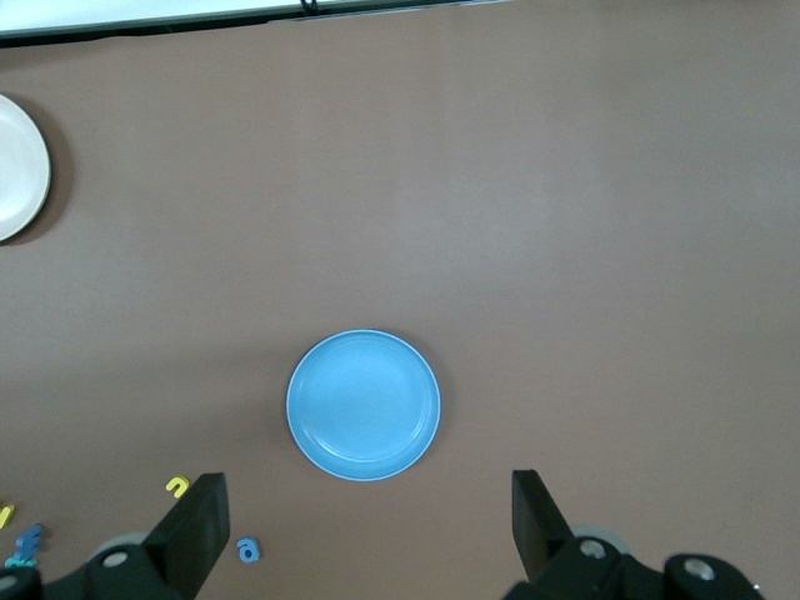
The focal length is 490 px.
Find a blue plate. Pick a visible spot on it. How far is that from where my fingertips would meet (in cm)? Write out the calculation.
Where the fingertips would meet: pixel (370, 478), depth ≈ 16.4 cm
Blue plate: pixel (363, 399), depth ≈ 64.0 cm
Forward = object depth - fingertip depth = 64.0 - 16.4 = 47.6 cm
Right of the fingertips ≈ -4.2 cm
Down from the fingertips ≈ 6.9 cm
Straight-line distance = √(forward² + right² + down²) = √(47.6² + (-4.2)² + 6.9²) = 48.3 cm
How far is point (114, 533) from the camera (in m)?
0.650
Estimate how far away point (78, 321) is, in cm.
63.8
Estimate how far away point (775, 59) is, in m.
0.632
